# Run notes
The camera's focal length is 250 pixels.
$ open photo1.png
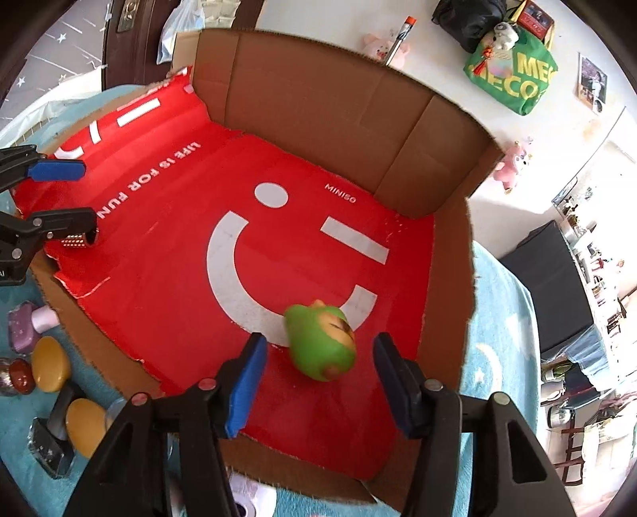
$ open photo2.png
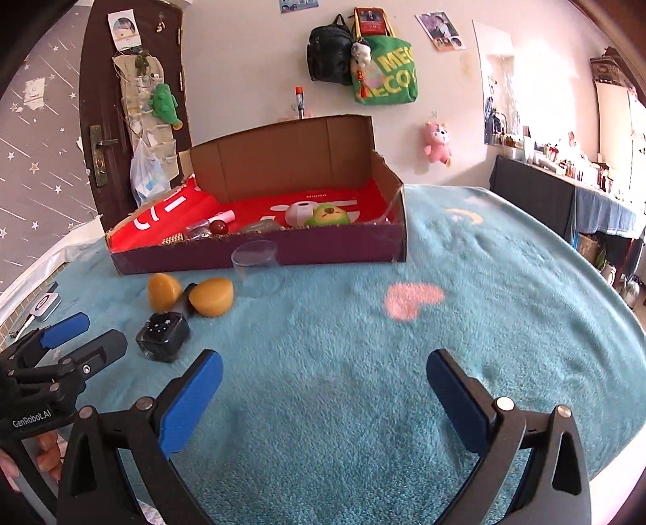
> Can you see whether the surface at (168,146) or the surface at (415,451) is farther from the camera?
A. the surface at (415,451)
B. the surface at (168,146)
B
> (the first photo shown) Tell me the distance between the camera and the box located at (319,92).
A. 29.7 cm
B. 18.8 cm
B
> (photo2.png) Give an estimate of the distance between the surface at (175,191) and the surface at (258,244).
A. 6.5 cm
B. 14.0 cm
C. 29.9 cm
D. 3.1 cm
C
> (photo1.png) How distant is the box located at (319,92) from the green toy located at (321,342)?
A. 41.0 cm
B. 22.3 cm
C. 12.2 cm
B
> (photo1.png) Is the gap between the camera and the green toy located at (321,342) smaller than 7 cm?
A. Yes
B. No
B
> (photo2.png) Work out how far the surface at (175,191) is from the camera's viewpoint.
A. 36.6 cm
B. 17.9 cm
A
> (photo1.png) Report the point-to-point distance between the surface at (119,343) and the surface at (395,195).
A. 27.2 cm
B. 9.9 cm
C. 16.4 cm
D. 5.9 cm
A
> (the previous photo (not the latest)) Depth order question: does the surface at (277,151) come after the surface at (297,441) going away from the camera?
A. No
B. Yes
B
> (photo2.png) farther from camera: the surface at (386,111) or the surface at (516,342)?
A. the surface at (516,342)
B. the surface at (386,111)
B
